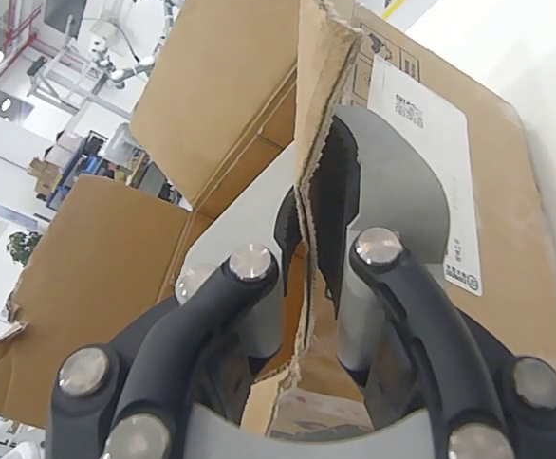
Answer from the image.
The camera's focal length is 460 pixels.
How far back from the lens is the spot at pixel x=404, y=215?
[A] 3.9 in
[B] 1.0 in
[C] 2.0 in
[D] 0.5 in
[A] 3.9 in
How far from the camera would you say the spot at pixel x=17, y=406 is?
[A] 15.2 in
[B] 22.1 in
[A] 15.2 in
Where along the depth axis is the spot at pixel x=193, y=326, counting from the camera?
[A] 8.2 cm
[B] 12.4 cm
[A] 8.2 cm
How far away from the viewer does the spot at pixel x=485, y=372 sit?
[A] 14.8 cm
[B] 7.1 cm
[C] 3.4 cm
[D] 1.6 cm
[B] 7.1 cm
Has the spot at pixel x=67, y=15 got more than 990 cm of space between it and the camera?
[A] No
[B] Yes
[A] No
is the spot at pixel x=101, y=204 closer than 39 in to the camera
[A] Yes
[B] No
[A] Yes
